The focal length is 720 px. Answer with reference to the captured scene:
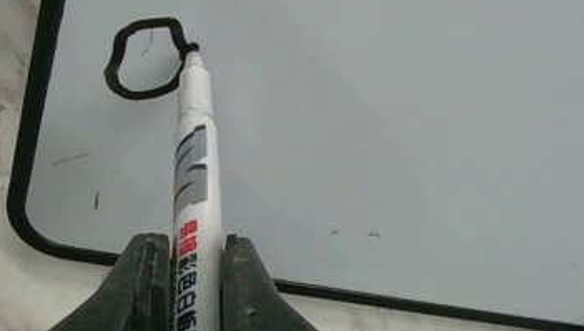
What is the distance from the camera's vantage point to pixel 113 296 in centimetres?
10.5

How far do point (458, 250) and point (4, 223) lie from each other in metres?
0.16

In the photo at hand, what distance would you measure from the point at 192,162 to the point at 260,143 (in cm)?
6.6

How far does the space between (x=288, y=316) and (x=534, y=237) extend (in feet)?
0.60

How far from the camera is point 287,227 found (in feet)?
0.80

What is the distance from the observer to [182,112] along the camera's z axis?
0.17 m

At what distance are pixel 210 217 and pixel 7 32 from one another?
0.16 metres

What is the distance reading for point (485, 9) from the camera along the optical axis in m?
0.20

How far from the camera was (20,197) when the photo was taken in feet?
0.71

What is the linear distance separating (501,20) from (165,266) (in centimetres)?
12.7

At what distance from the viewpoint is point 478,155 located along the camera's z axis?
0.23 m

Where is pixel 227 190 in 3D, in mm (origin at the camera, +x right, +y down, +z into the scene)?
(-21, 8, 231)

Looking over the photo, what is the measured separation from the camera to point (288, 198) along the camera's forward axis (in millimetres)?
236

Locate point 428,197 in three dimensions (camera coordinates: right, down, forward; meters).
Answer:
(0.044, 0.010, 0.243)

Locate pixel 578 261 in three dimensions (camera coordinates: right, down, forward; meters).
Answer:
(0.103, 0.035, 0.272)

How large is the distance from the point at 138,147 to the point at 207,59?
0.04m

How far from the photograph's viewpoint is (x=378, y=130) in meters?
0.22

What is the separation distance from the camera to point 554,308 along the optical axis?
0.29 metres
